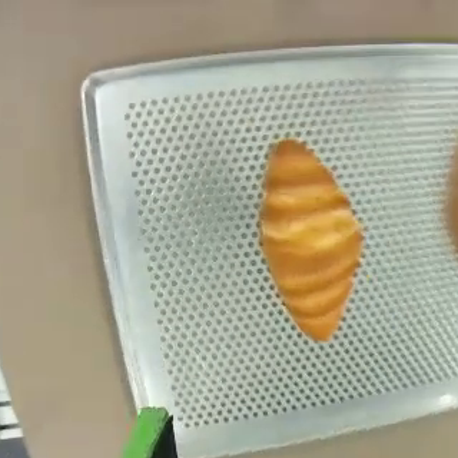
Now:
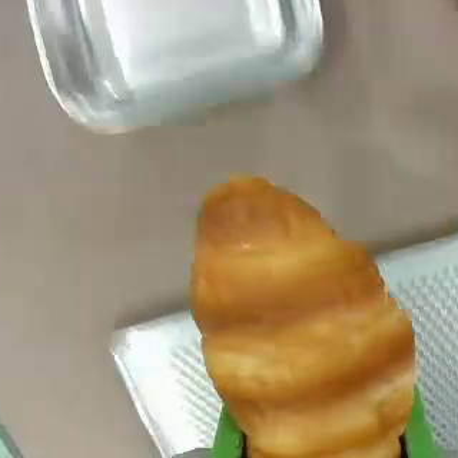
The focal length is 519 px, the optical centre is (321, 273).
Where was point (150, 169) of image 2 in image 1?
out of view
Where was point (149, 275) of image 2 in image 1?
[131, 32]
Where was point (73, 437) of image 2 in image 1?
[18, 190]
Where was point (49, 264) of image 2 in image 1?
[53, 14]
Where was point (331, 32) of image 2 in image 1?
out of view
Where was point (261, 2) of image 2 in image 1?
out of view
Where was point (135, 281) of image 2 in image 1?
[118, 35]
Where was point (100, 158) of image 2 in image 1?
out of view
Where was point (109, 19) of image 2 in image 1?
out of view
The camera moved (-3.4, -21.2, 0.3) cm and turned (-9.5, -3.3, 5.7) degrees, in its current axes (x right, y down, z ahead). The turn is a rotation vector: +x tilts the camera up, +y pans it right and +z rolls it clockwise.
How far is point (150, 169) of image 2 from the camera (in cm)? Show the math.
Match in image 1: out of view, so can't triangulate
Depth ~ 27.6 cm
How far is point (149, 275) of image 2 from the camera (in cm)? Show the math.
Match in image 1: (131, 32)
Lens distortion: too large to triangulate
Depth ~ 29.9 cm
